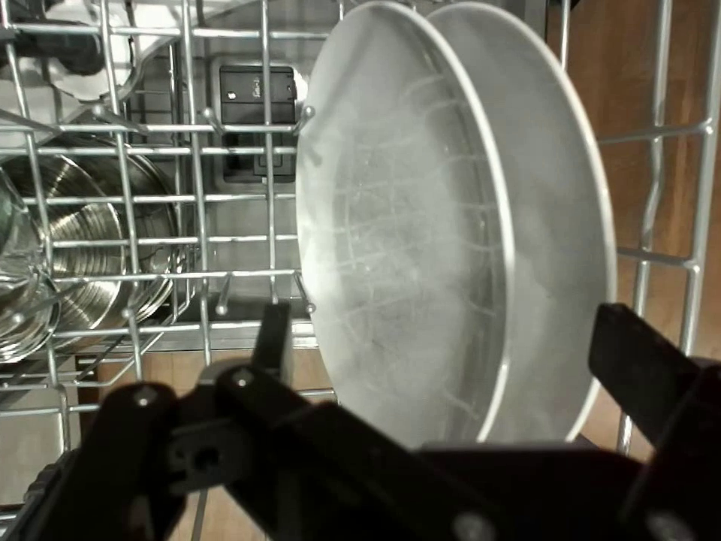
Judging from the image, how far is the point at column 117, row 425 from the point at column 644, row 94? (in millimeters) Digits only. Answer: 1108
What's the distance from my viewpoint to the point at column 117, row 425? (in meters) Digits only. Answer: 0.097
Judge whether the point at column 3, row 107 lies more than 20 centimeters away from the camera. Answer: Yes.
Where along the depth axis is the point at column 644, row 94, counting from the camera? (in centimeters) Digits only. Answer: 99.8
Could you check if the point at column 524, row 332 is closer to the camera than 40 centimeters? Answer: Yes.
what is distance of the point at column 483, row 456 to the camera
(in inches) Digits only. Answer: 3.8
